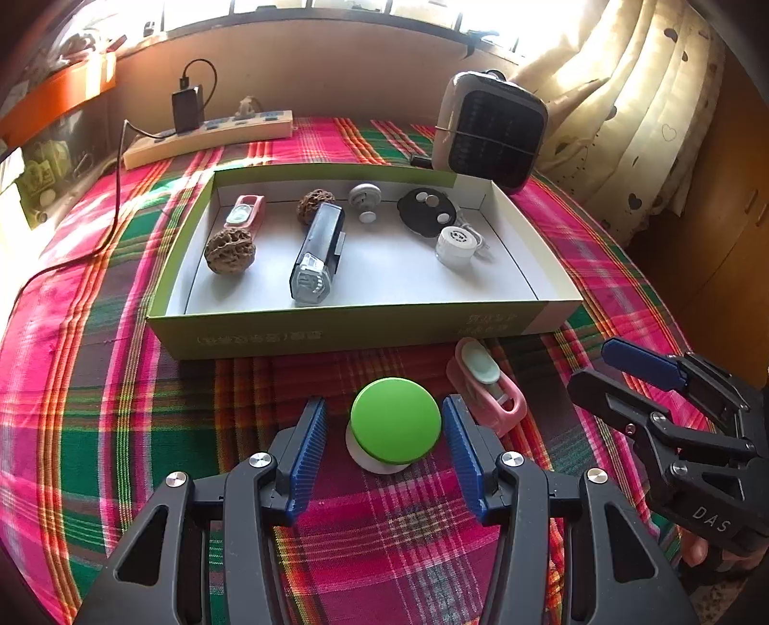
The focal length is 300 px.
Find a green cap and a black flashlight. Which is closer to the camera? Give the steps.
Green cap: at (395, 421), depth ≈ 10.3 cm
Black flashlight: at (317, 255), depth ≈ 14.8 cm
Depths: 10.3 < 14.8
Closer: green cap
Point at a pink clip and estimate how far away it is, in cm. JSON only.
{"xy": [486, 385], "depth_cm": 13.2}
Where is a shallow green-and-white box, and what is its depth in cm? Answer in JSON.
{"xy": [356, 332], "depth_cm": 13.6}
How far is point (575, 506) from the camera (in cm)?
6.0
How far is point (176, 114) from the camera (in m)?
0.244
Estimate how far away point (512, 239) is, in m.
0.224
